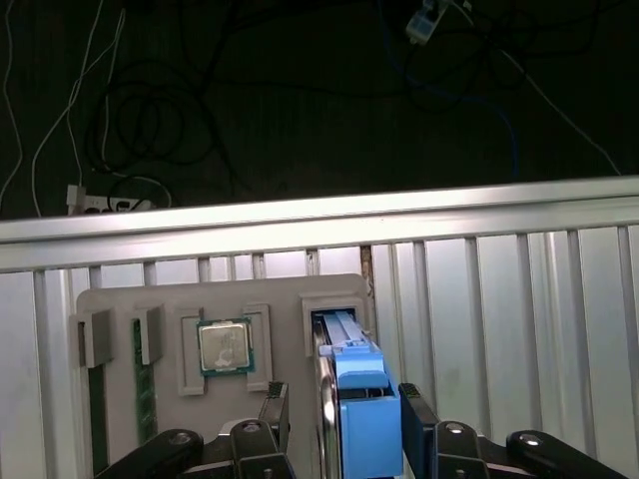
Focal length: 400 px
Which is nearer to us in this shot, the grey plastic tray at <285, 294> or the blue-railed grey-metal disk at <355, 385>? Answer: That's the blue-railed grey-metal disk.
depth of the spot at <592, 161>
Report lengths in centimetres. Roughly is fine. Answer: I'd estimate 115 centimetres.
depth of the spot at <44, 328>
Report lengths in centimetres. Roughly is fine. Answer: It's roughly 28 centimetres from the lens.
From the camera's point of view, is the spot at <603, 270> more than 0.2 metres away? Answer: yes
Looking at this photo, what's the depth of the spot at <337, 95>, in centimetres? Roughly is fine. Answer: Looks like 113 centimetres.
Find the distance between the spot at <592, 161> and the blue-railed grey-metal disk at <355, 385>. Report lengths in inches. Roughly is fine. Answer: ~52 inches
